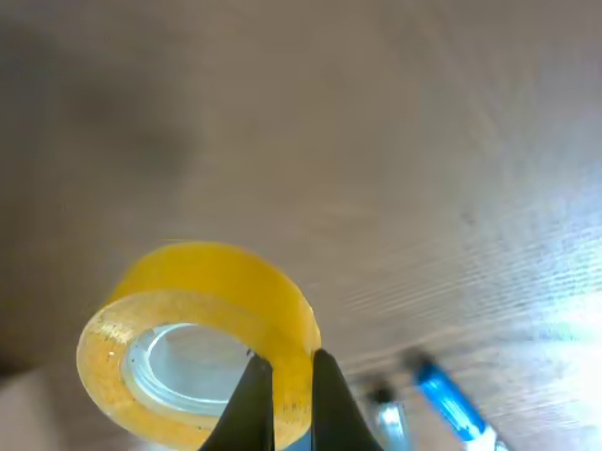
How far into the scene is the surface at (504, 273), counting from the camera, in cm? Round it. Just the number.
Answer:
18
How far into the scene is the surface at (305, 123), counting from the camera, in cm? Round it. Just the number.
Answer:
18
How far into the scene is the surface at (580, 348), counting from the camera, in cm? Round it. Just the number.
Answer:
19
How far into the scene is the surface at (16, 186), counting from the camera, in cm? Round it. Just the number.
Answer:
21
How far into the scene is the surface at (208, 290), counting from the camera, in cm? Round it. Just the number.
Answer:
9
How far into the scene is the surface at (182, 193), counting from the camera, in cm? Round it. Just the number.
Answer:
20
